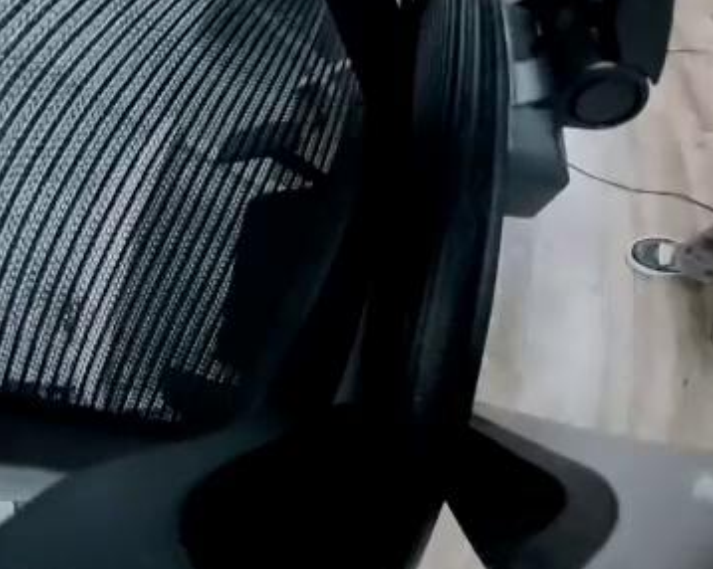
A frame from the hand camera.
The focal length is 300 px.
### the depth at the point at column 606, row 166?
703 mm

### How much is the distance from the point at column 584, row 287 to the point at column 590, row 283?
21 mm

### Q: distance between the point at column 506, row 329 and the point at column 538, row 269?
204 mm

